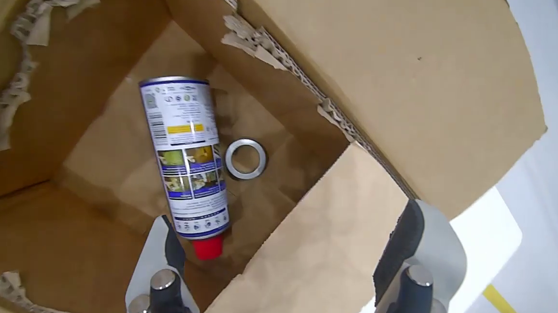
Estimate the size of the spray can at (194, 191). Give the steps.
True span ≈ 20.0 cm
Endpoints: (172, 76), (207, 259)
Span in pixels = √((207 − 172)² + (259 − 76)²) = 186 px
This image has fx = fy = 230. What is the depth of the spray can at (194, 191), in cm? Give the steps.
Distance = focal length × true span / span in pixels = 230 × 20.0 / 186 = 24.7 cm
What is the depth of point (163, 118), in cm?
21.5
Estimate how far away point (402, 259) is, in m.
0.083
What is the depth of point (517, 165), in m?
1.355
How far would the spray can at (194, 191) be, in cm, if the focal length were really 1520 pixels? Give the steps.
Distance = focal length × true span / span in pixels = 1520 × 20.0 / 186 = 163.4 cm
